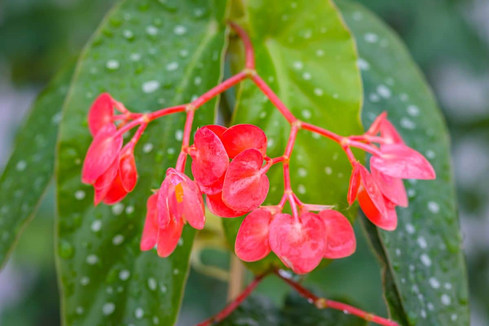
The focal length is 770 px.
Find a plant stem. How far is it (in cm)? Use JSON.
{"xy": [246, 45], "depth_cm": 23.3}
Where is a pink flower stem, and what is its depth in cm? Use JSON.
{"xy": [287, 171], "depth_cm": 19.6}
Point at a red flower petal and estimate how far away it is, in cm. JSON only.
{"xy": [403, 163], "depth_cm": 19.1}
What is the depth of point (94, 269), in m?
0.225
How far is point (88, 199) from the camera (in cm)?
22.9
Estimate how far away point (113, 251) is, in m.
0.227
